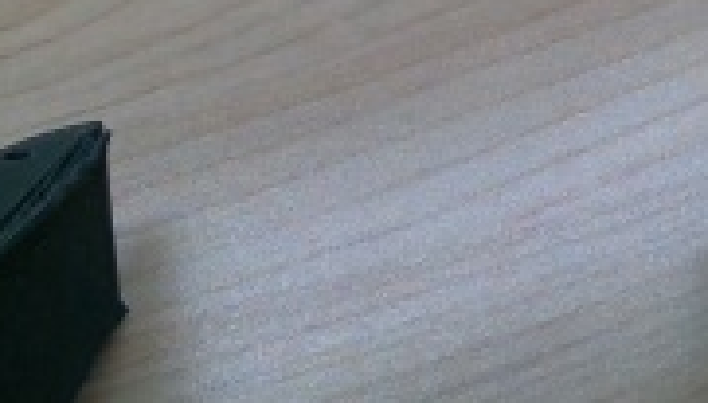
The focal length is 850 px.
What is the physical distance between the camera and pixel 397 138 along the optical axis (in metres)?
0.11

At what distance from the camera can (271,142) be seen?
0.369ft

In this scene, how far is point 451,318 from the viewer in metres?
0.10

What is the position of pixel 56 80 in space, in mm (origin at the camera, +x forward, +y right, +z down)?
(117, -41, -17)

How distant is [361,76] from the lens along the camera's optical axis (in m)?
0.12

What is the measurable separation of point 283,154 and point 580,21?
0.05 metres

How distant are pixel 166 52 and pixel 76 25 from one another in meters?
0.01

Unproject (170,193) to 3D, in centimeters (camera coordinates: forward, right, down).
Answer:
(11.0, -2.3, -0.1)

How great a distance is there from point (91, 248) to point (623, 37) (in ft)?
0.25

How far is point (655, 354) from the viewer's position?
101 millimetres

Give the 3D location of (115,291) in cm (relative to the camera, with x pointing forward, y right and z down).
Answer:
(9.9, -2.7, 1.0)

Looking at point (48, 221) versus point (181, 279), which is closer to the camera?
point (48, 221)

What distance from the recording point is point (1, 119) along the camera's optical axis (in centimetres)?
11.4

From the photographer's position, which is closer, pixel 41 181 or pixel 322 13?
pixel 41 181

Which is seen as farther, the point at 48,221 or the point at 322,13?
the point at 322,13

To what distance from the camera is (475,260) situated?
0.346 ft

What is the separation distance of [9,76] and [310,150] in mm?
43

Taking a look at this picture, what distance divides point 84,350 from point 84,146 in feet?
0.07

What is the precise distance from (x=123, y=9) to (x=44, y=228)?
0.05m

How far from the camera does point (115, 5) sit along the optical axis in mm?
121

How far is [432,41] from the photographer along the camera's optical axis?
0.12 meters
